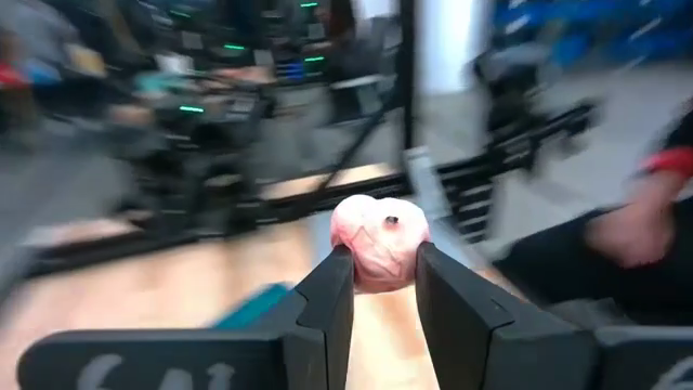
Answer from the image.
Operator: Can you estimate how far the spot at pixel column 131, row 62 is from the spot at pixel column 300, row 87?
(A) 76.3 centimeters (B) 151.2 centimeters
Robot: B
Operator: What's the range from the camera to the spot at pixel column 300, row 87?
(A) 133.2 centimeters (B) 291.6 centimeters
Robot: B
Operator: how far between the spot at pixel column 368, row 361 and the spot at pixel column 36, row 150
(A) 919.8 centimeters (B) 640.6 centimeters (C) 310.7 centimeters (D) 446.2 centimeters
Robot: D
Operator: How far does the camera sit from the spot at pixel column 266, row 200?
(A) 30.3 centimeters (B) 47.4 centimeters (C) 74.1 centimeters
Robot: C
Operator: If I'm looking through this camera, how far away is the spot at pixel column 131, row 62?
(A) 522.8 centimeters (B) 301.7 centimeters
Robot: B
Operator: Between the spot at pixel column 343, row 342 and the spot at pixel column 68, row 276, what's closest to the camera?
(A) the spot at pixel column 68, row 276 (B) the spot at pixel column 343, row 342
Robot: B
